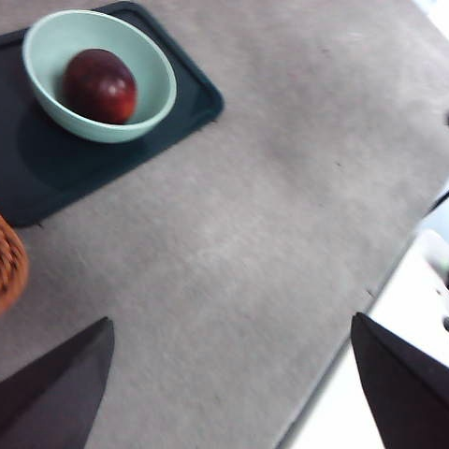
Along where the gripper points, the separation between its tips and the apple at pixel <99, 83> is 26.4 cm.
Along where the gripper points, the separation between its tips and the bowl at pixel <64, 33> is 30.3 cm.
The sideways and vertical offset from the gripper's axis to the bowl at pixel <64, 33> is 15.0 cm left and 9.8 cm up.
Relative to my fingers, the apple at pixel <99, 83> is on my left.
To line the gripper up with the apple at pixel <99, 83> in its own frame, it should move 11.2 cm left and 5.7 cm up.
